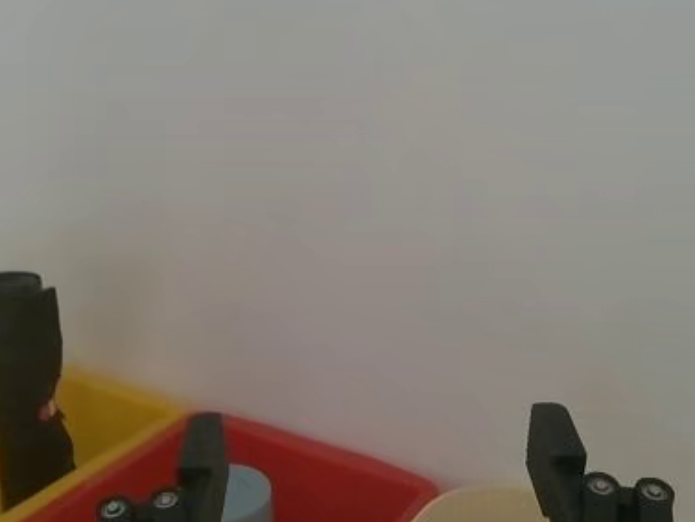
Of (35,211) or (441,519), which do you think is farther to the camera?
(35,211)

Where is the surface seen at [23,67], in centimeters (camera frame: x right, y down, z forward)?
(-22.6, -13.5, 50.3)

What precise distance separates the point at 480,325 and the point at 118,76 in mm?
270

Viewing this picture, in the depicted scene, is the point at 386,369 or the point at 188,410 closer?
the point at 386,369

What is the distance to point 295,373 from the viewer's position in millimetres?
453

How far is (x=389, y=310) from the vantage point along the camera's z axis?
0.399 metres

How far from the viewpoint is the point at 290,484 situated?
1.472 feet

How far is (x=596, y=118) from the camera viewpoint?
1.054 feet

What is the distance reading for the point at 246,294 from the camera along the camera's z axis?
0.455 m

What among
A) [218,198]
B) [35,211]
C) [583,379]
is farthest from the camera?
[35,211]

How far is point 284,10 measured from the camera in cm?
37.2

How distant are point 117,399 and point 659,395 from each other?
35.4cm

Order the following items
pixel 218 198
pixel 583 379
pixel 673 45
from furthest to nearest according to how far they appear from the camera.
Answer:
pixel 218 198 → pixel 583 379 → pixel 673 45

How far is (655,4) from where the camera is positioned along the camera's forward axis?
297mm

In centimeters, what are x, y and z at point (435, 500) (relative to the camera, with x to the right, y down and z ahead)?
(4.6, 12.6, 37.9)

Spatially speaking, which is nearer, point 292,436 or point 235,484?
point 235,484

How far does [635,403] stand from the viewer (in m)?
0.353

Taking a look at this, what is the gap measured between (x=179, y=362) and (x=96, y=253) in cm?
10.2

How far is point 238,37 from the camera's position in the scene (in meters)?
0.392

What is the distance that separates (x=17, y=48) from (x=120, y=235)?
14.7 centimetres

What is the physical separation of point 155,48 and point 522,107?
22.2cm

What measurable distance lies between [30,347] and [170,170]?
5.38 inches

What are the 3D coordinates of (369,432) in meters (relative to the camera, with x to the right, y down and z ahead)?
(0.013, 0.103, 0.437)
